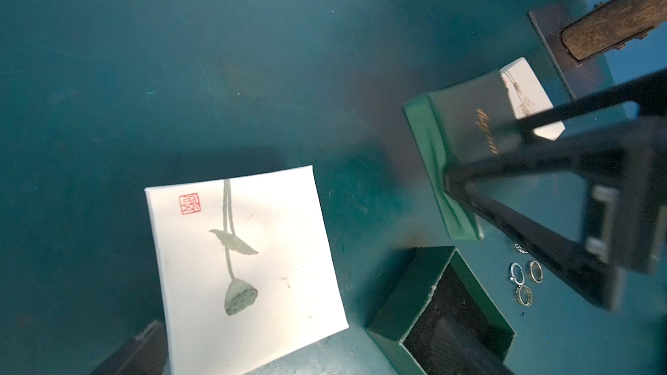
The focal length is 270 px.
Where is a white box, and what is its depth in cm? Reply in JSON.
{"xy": [238, 321], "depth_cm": 12.4}
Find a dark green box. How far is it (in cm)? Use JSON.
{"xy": [408, 301], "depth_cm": 18.2}
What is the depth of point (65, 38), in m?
0.15
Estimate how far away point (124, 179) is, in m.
0.15
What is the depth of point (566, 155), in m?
0.11
